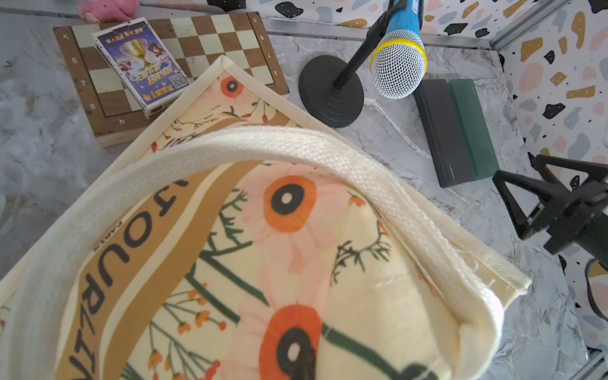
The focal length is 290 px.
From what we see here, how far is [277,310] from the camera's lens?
110 mm

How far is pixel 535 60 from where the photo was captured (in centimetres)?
65.4

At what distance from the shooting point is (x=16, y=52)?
34.4 cm

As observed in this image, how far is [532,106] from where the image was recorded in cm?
67.4

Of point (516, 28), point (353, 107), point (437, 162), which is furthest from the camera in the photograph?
point (516, 28)

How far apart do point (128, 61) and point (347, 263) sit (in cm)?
34.5

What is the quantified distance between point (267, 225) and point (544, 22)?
83.6 centimetres

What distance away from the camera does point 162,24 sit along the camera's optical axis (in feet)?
1.23

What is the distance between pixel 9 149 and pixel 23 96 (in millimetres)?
57

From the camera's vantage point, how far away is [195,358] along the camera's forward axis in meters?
0.11

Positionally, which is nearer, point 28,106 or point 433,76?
point 28,106

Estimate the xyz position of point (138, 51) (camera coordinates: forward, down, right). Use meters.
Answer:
(0.341, -0.143, -0.182)

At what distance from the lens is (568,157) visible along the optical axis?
626 millimetres

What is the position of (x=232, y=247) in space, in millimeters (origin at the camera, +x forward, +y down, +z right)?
(129, 24, -31)

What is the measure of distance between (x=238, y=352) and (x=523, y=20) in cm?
87.3

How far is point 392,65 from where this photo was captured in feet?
0.87

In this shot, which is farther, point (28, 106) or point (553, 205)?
point (28, 106)

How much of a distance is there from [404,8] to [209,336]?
307 mm

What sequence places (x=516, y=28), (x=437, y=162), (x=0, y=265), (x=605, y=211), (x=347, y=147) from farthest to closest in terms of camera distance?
(x=516, y=28) > (x=437, y=162) > (x=0, y=265) > (x=605, y=211) > (x=347, y=147)

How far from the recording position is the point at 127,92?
0.35 meters

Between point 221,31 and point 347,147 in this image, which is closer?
point 347,147

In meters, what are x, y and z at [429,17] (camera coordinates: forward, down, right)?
(0.584, -0.328, 0.258)

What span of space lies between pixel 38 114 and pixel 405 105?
0.53 meters
